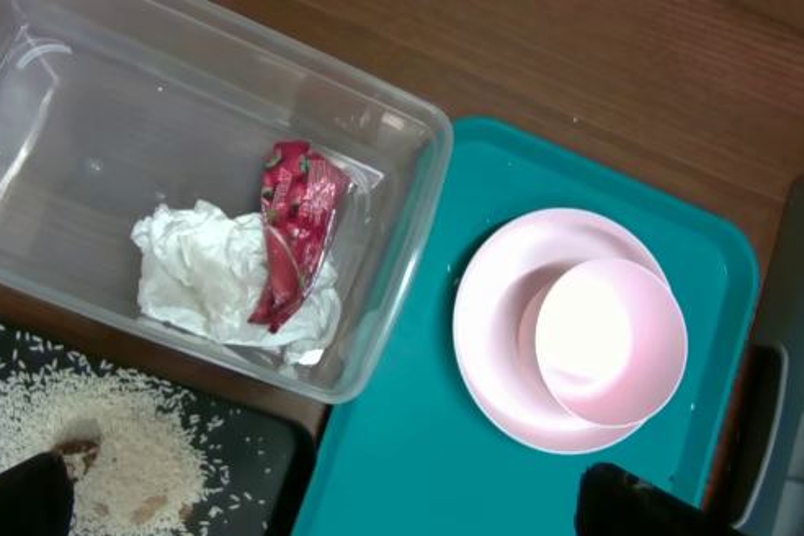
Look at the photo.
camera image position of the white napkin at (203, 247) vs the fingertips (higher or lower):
higher
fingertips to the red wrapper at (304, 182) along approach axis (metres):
0.285
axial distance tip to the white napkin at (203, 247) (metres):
0.249
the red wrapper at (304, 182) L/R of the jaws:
left
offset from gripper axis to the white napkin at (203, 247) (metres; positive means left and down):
0.079, 0.050
